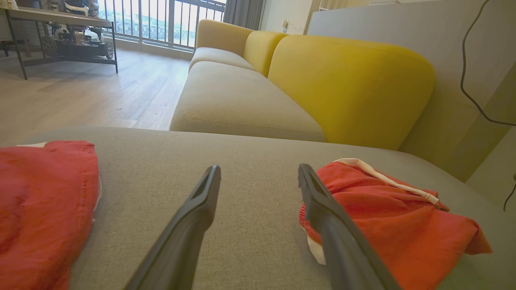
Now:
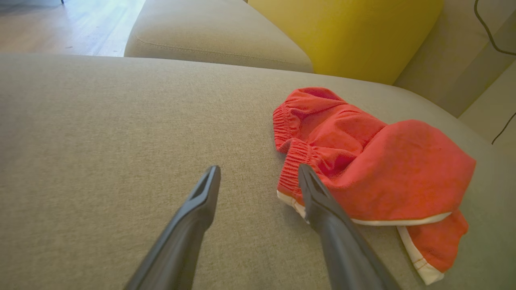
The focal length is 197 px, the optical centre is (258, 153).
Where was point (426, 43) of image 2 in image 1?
[424, 115]
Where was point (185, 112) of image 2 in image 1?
[228, 181]
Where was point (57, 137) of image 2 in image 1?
[147, 198]
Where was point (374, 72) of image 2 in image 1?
[380, 139]
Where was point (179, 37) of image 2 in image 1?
[217, 113]
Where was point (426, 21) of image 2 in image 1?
[421, 99]
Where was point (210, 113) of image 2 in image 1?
[246, 181]
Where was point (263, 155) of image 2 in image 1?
[285, 216]
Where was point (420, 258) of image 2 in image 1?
out of view
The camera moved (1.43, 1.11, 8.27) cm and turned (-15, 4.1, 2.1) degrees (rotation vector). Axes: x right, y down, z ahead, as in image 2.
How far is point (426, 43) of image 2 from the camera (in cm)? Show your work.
In image 1: (424, 115)
Lens distortion: too large to triangulate
Estimated depth ≈ 63.7 cm
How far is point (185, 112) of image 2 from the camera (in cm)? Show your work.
In image 1: (228, 181)
Lens distortion: small
Corrected for the turn = (228, 181) rotated by (15, -4.1, -2.1) degrees = (214, 130)
Disparity in x = 214 − 185 = 29 px
Pixels from centre = 214 − 258 = -44 px
Depth = (focal length × move right − pixels from centre × move ahead) / disparity = (197 × 1.43 − (-44) × 8.27) / 29 = (281.71 − (-363.88)) / 29 = 645.59 / 29 = 22.3 cm
